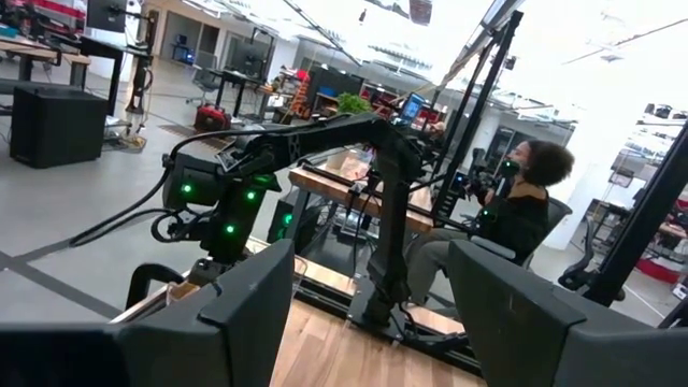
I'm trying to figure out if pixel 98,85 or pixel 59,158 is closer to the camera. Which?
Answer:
pixel 59,158
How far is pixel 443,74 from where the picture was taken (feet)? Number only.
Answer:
15.6
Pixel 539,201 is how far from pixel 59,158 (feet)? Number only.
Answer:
11.7
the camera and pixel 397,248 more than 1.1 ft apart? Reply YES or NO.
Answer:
YES
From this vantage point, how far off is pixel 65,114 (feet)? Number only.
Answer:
9.0
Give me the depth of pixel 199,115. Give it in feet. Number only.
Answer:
17.0
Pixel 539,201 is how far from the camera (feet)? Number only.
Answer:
6.0
